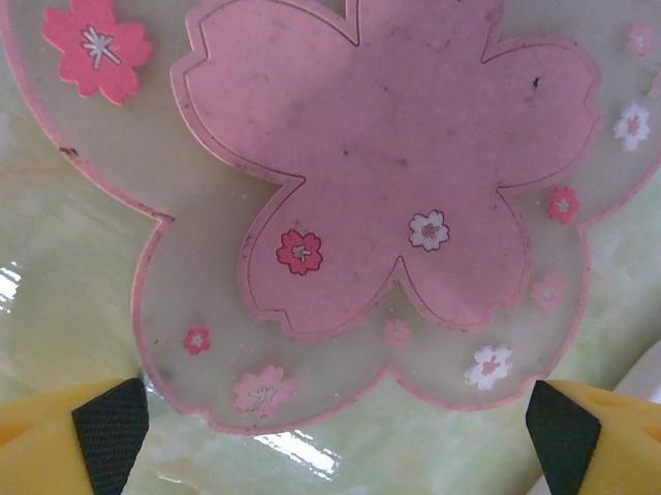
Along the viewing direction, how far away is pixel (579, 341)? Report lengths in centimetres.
About 12.3 cm
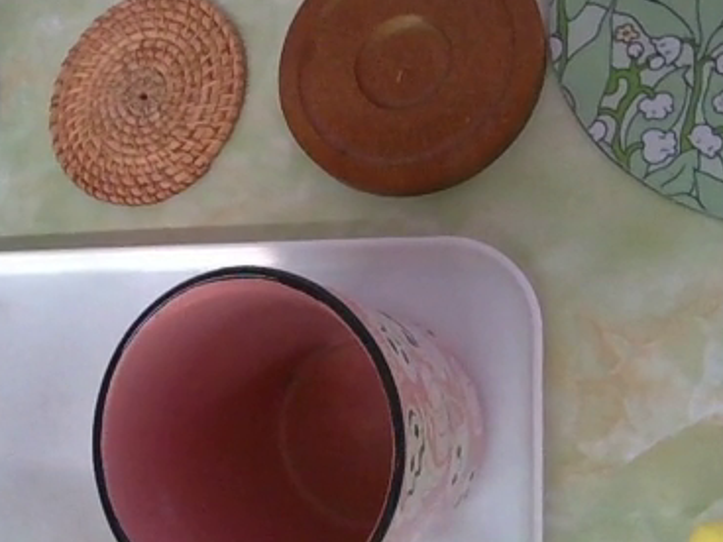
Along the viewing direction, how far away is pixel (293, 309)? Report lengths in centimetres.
About 23.6 cm
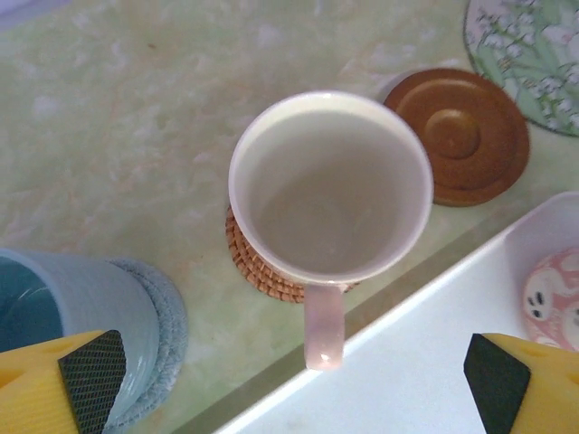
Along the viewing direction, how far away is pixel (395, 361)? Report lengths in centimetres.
About 22.1 cm
